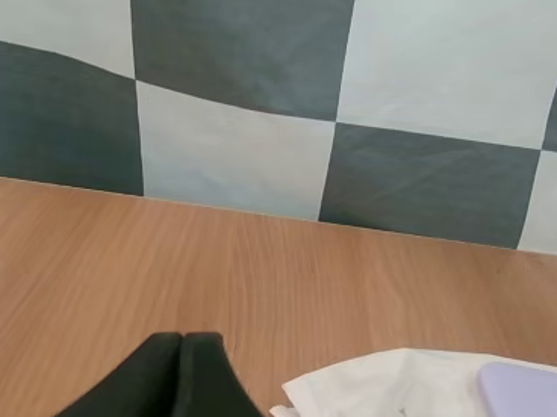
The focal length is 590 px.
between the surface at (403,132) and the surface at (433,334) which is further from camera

The surface at (403,132).

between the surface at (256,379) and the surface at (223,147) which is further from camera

The surface at (223,147).

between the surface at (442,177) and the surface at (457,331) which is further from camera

The surface at (442,177).

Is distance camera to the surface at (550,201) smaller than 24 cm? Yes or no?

No.

